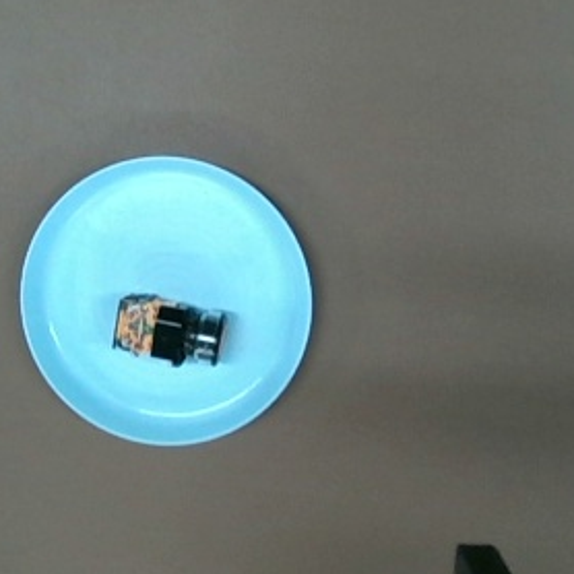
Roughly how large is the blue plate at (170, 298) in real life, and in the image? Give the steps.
True size ≈ 18.9 cm
Opposite edges: (61, 196), (272, 406)
Size in pixels = √((272 − 61)² + (406 − 196)²) = 298 px
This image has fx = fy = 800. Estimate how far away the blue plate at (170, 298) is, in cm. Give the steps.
Depth = focal length × true size ÷ size in pixels = 800 × 18.9 ÷ 298 = 50.7 cm
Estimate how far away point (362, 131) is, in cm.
50.1
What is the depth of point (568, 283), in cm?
51.0
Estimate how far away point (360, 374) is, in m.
0.53
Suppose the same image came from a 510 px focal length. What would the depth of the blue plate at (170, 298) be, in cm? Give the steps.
Depth = focal length × true size ÷ size in pixels = 510 × 18.9 ÷ 298 = 32.3 cm
